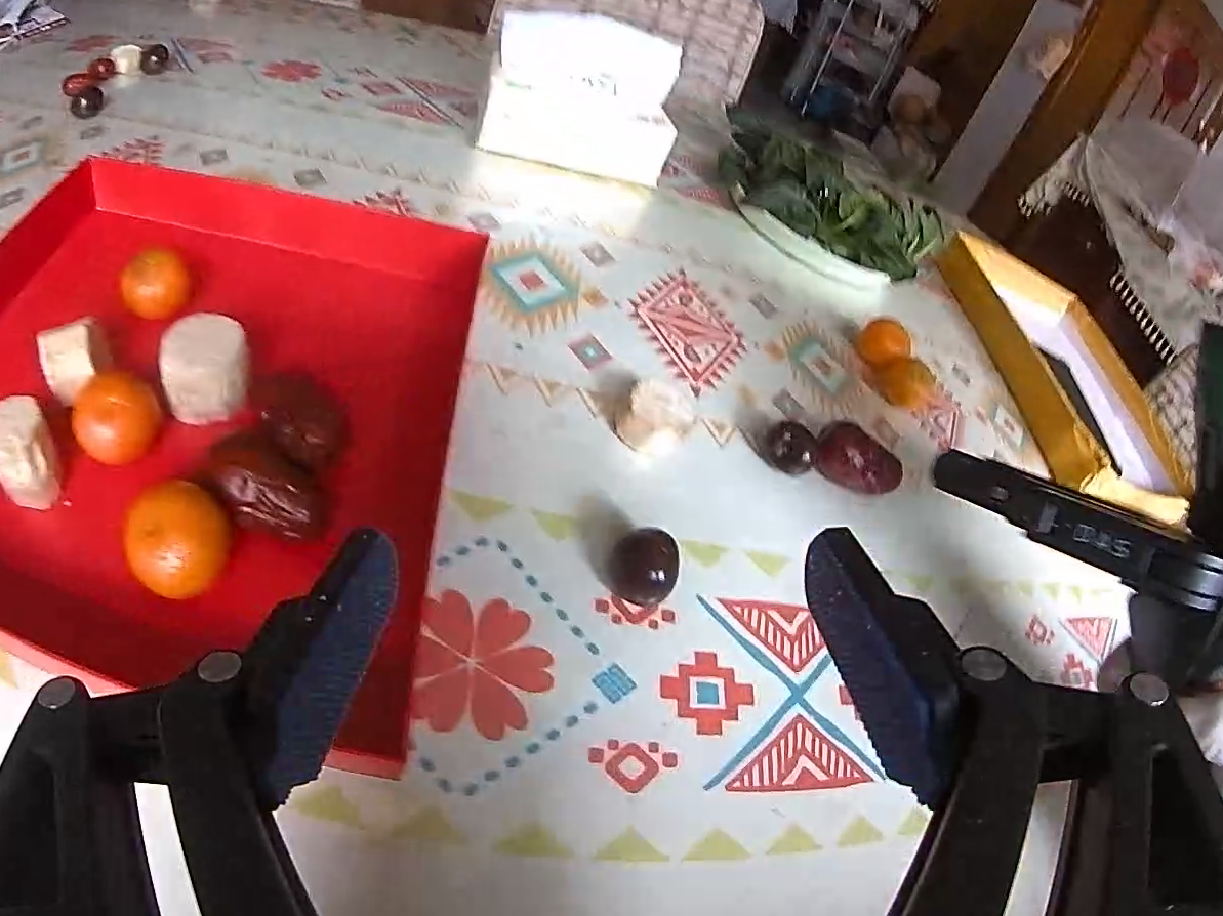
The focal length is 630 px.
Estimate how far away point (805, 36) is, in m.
3.528
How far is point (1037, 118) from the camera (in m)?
2.181
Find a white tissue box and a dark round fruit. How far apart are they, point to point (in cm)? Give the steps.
White tissue box: pixel (556, 125), depth ≈ 41.4 cm
Dark round fruit: pixel (642, 569), depth ≈ 21.0 cm
Gap across the image ≈ 24.1 cm
Depth gap = 41.4 - 21.0 = 20.4 cm
Straight-line distance = sqrt(gap across the image^2 + depth gap^2) = sqrt(24.1^2 + 20.4^2) = 31.6 cm
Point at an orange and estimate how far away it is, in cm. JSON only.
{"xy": [174, 536], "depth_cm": 14.7}
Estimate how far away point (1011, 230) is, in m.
2.304
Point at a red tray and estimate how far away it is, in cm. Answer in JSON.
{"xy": [351, 296], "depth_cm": 28.0}
